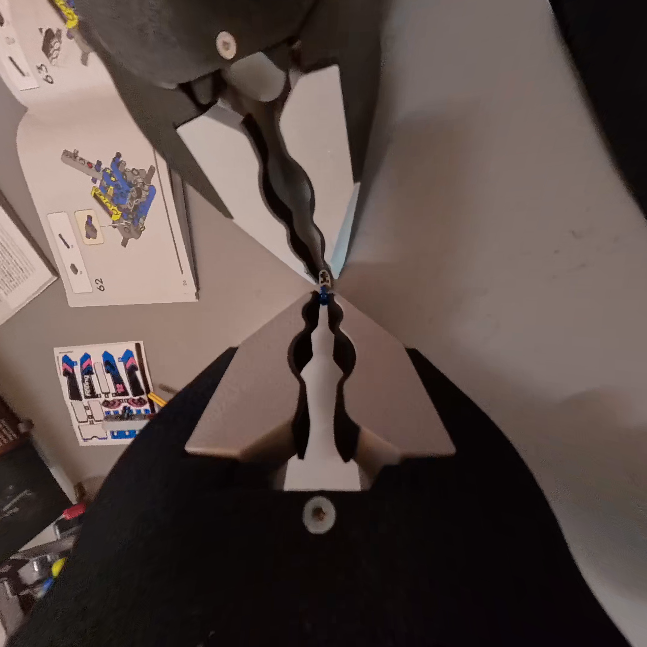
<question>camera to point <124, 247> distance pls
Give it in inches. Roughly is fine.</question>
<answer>Looks like 7 inches.</answer>
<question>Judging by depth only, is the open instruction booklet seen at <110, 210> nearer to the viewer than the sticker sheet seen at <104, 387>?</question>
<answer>Yes.</answer>
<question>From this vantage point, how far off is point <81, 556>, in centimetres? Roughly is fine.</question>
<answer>It's roughly 5 centimetres from the lens.</answer>
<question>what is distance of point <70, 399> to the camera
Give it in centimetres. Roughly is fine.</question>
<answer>Roughly 22 centimetres.</answer>
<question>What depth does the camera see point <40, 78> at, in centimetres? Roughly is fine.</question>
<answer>The depth is 17 centimetres.</answer>
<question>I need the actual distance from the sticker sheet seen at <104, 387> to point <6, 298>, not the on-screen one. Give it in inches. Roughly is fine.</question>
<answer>Somewhere around 4 inches.</answer>
